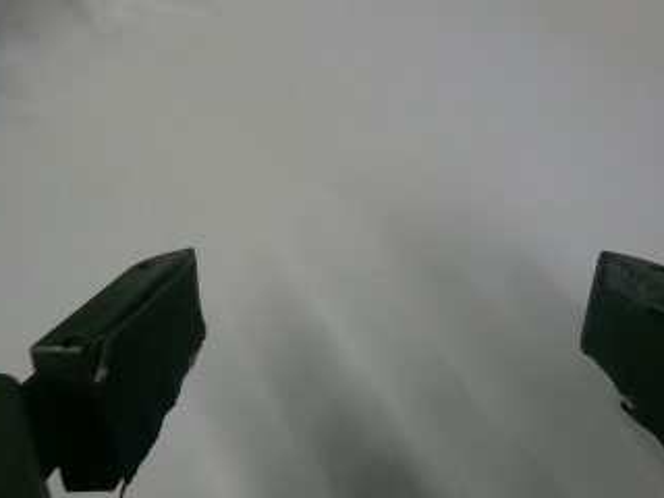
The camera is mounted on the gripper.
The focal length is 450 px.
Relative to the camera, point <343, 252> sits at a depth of 6.5 inches.
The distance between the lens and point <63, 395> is 2.4 inches.
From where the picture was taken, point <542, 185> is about 6.7 inches away.
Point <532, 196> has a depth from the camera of 6.6 inches.
